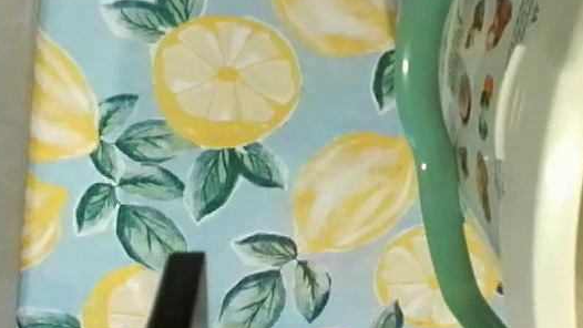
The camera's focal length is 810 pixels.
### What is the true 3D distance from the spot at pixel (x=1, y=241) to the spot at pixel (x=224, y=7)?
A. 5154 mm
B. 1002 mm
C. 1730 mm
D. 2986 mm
B. 1002 mm

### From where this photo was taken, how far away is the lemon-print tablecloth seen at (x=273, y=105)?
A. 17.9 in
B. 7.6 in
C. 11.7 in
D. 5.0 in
A. 17.9 in

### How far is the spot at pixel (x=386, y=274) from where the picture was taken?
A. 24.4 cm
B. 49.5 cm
B. 49.5 cm

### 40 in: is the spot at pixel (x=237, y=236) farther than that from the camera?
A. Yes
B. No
B. No

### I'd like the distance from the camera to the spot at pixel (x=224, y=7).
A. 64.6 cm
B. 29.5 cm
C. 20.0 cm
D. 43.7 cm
D. 43.7 cm

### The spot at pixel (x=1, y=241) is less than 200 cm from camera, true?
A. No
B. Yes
B. Yes

